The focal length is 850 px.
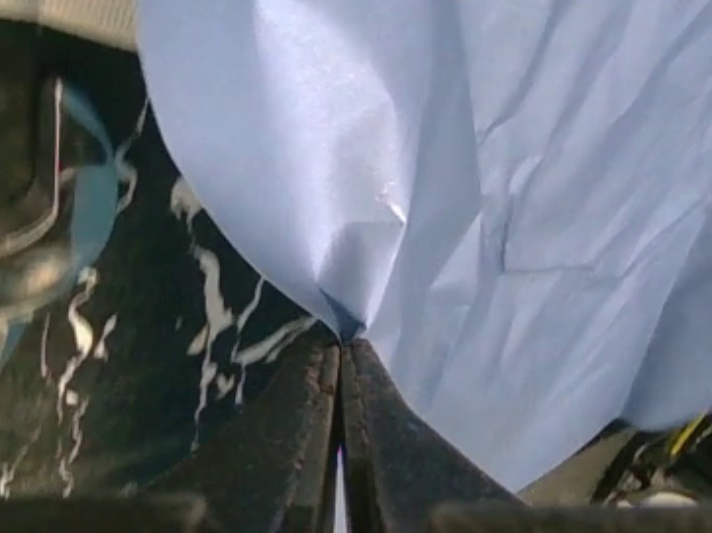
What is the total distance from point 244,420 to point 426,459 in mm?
24

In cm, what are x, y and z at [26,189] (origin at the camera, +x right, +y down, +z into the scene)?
(-5.6, -1.3, 14.4)

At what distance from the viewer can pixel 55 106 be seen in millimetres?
139

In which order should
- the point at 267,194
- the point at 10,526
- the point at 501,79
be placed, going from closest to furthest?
1. the point at 10,526
2. the point at 267,194
3. the point at 501,79

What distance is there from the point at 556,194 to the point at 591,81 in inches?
1.43

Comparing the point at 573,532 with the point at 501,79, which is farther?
the point at 501,79

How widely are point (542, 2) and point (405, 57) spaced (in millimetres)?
49

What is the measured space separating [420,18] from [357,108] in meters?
0.028

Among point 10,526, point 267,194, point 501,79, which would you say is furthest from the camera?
point 501,79

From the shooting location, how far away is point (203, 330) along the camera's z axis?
19.9cm

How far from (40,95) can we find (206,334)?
0.262 feet

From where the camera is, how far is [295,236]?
149 mm

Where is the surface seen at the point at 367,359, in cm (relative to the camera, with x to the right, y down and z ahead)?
(0.2, 1.4, 12.6)

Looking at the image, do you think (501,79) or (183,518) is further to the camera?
(501,79)

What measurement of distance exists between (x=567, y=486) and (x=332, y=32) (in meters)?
0.397

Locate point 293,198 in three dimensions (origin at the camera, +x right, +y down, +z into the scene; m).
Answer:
(-0.011, -0.012, 0.150)

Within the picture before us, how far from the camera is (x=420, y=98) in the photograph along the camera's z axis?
0.177 metres

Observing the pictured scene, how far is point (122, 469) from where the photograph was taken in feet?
0.699

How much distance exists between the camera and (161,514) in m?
0.033

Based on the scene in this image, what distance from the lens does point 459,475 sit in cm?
8.5

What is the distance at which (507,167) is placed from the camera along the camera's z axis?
22.6 cm

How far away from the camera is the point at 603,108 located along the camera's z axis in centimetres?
24.0
